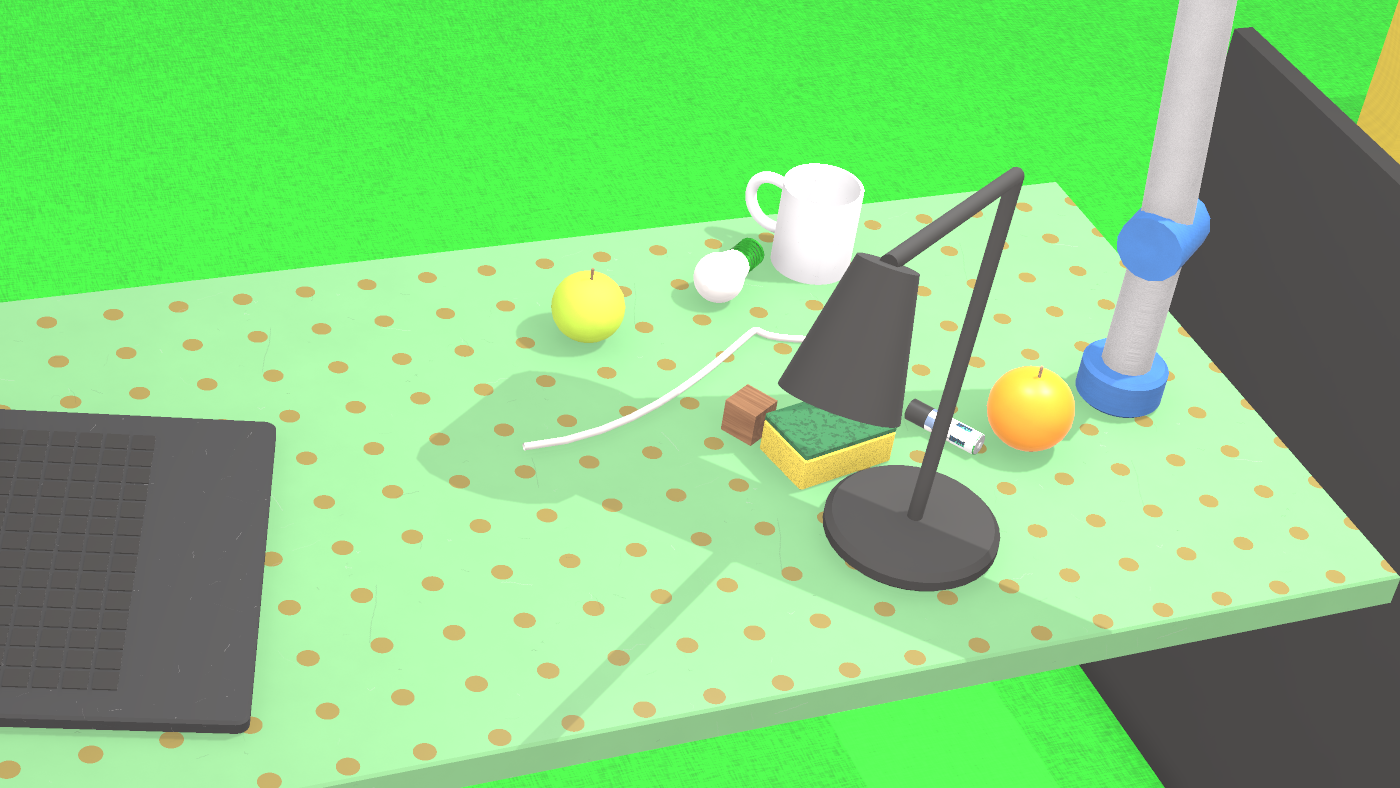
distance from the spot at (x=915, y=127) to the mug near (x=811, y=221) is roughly 5.1 ft
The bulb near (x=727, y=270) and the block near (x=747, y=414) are 0.6 ft apart.
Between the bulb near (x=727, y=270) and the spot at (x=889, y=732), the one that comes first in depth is the bulb near (x=727, y=270).
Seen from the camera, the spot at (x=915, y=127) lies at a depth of 11.6 ft.
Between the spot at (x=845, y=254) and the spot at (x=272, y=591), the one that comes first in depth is the spot at (x=272, y=591).
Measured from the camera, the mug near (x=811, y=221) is 6.7 ft away.
